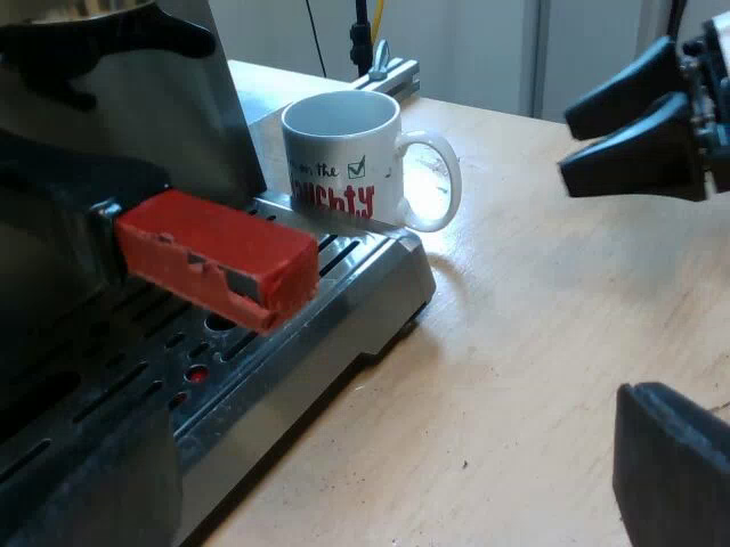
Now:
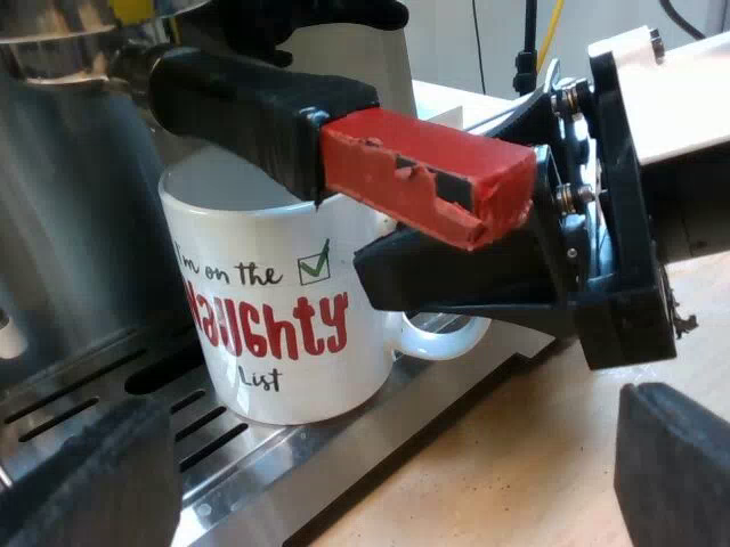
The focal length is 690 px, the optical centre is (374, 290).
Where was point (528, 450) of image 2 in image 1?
[380, 441]
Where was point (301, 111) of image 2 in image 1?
[92, 207]
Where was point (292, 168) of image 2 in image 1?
[92, 258]
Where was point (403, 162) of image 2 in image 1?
[194, 258]
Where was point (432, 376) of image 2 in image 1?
[282, 390]
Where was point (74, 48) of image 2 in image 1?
out of view
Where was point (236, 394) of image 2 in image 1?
hidden
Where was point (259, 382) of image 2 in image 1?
hidden
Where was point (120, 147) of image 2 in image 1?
out of view
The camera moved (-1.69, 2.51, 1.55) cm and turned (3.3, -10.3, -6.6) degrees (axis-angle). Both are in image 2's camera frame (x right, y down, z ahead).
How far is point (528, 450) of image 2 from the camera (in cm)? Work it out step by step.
Same point in image 1: (380, 441)
Lens distortion: small
With the camera's turn undone = (380, 441) rotated by (-3.3, 10.3, 6.6) degrees = (486, 493)
Disparity in y = 493 − 450 = 43 px
Pixels from centre = 493 − 290 = 203 px
Depth = (focal length × move down − pixels from centre × move ahead) / disparity = (690 × 2.51 − 203 × 1.55) / 43 = (1731.9 − 314.65) / 43 = 1417.25 / 43 = 33.0 cm
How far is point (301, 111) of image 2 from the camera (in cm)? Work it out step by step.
Same point in image 1: (92, 207)
Lens distortion: small
With the camera's turn undone = (92, 207) rotated by (-3.3, 10.3, 6.6) degrees = (238, 227)
Disparity in y = 227 − 111 = 116 px
Pixels from centre = 227 − 290 = -63 px
Depth = (focal length × move down − pixels from centre × move ahead) / disparity = (690 × 2.51 − (-63) × 1.55) / 116 = (1731.9 − (-97.65)) / 116 = 1829.55 / 116 = 15.8 cm
